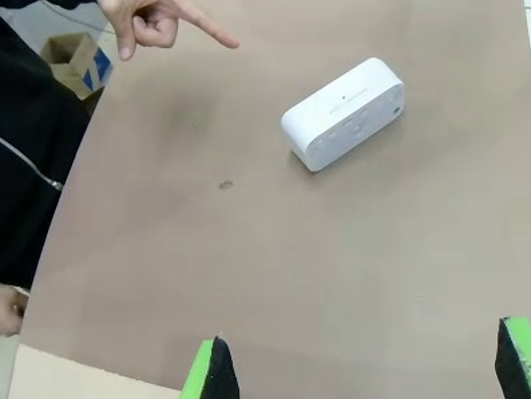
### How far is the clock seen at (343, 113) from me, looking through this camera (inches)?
Roughly 19.3 inches from the viewpoint.

